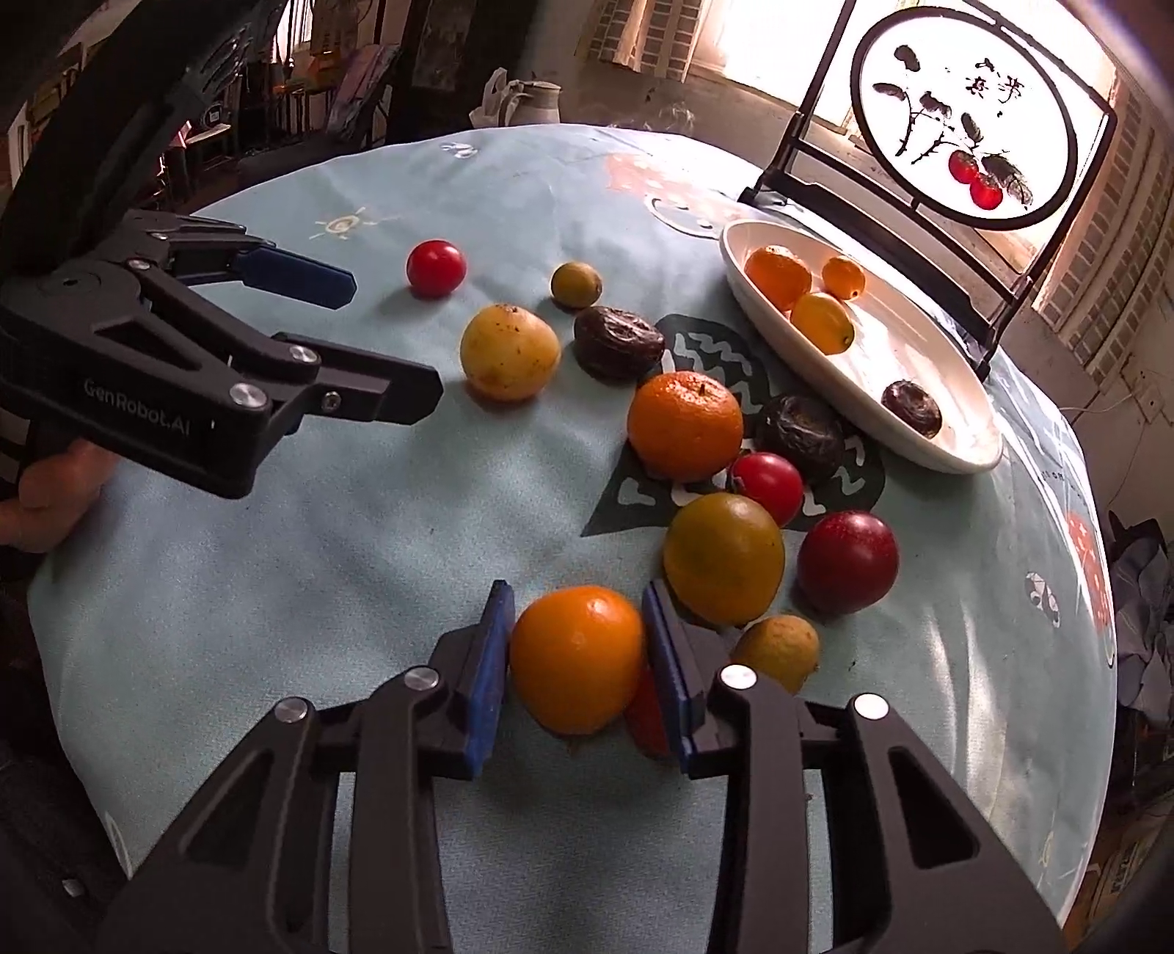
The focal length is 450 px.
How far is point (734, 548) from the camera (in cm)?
12.5
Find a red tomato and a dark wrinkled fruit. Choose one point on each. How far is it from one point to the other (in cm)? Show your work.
Red tomato: at (438, 269), depth ~ 19.9 cm
Dark wrinkled fruit: at (617, 346), depth ~ 18.5 cm
Difference across the image ~ 9.8 cm
Depth difference = 19.9 - 18.5 = 1.4 cm
Straight-line distance = sqrt(difference across the image**2 + depth difference**2) = sqrt(9.8**2 + 1.4**2) = 9.9 cm
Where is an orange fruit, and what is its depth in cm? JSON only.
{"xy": [577, 643], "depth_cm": 10.0}
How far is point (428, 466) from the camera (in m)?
0.154
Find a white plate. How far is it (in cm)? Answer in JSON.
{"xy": [899, 343], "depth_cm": 30.8}
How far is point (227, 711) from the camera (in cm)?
8.6
